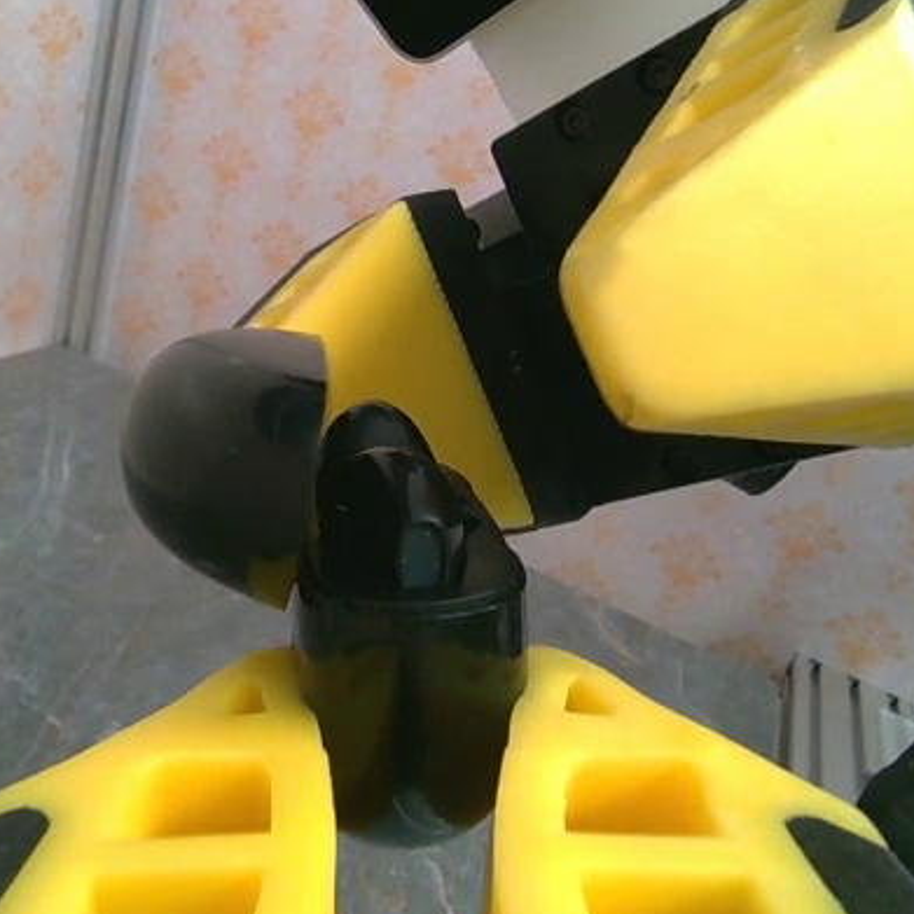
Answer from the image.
[INFO] the black charging case major axis length: 3.7 cm.
[INFO] the black charging case - width: 1.9 cm.
[INFO] the black charging case range from camera: 7.3 cm.
